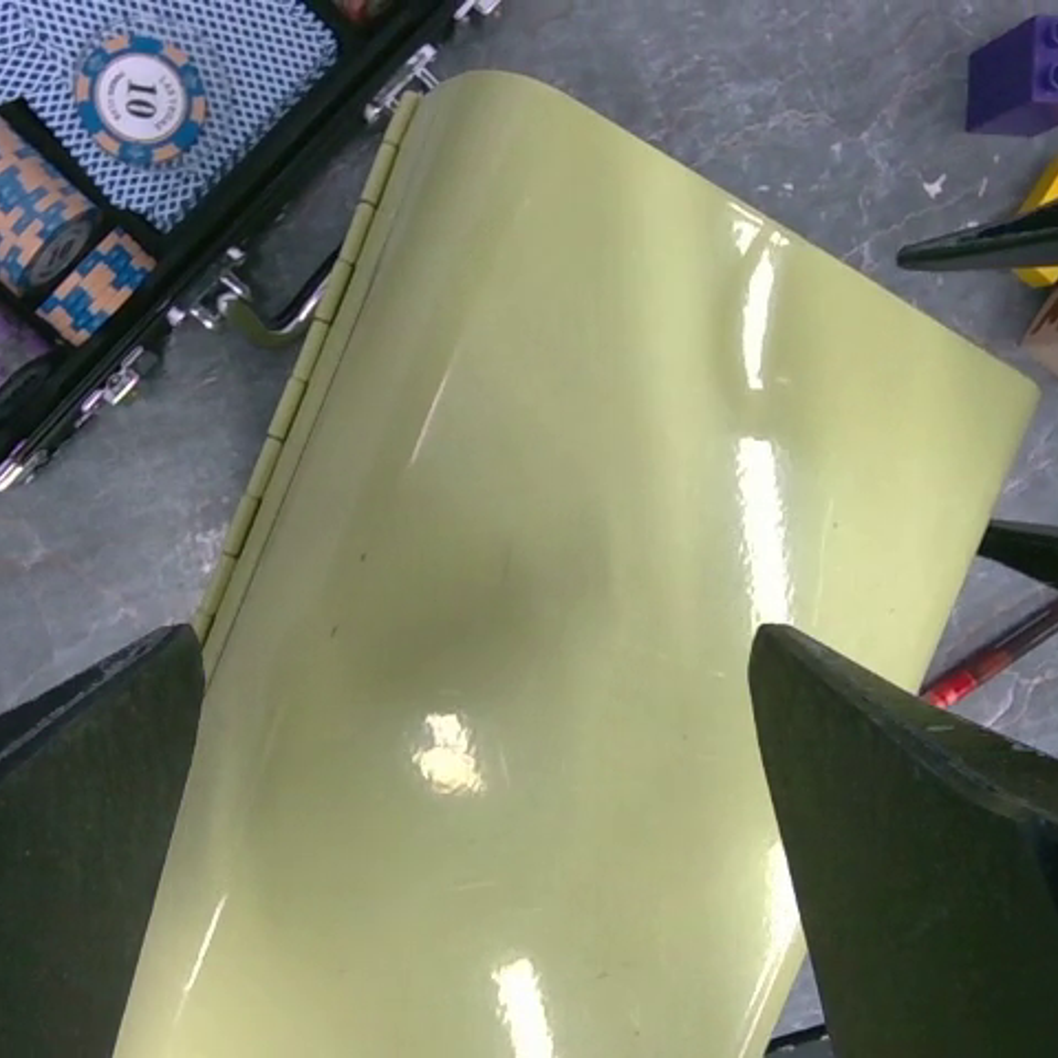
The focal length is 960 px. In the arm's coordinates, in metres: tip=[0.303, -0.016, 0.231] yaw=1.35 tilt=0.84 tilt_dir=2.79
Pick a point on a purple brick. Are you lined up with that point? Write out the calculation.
Purple brick: pixel (1039, 67)
Where the gripper would land if it went straight down: (454, 625)
Gap right in the image: about 0.240 m
Gap up in the image: about 0.181 m
Image right, in the arm's axes = (cos(yaw), sin(yaw)) = (cos(1.35), sin(1.35)) = (0.219, 0.976)
Image up, in the arm's axes = (-sin(yaw), cos(yaw)) = (-0.976, 0.219)
Move = gap right * image right + gap up * image up = 0.240 * (0.219, 0.976) + 0.181 * (-0.976, 0.219) = (-0.124, 0.274) m
Target = tip + move = (0.303, -0.016) + (-0.124, 0.274) = (0.179, 0.258) m
Length of the move = sqrt((-0.124)^2 + 0.274^2) = 0.301 m
Lined up (within 0.02 m)? 0.301 >= 0.02, so no
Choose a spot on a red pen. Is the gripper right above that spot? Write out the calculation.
Red pen: pixel (1052, 618)
Where the gripper would land if it went straight down: (454, 625)
Gap right in the image: about 0.286 m
Gap up in the image: about -0.035 m
Image right, in the arm's axes = (cos(yaw), sin(yaw)) = (cos(1.35), sin(1.35)) = (0.219, 0.976)
Image up, in the arm's axes = (-sin(yaw), cos(yaw)) = (-0.976, 0.219)
Move = gap right * image right + gap up * image up = 0.286 * (0.219, 0.976) + (-0.035) * (-0.976, 0.219) = (0.097, 0.271) m
Target = tip + move = (0.303, -0.016) + (0.097, 0.271) = (0.400, 0.255) m
Length of the move = sqrt(0.097^2 + 0.271^2) = 0.288 m
Lined up (within 0.02 m)? 0.288 >= 0.02, so no
